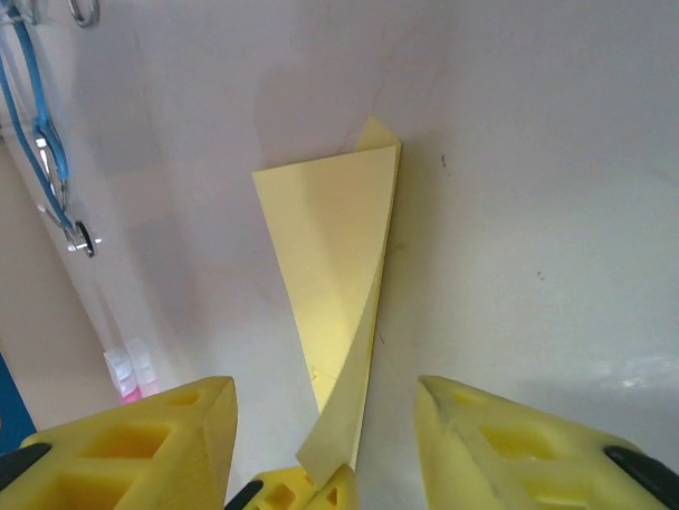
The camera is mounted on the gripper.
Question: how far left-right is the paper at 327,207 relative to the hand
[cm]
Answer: 0.1 to the right

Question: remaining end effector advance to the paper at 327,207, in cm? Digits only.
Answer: 9.1

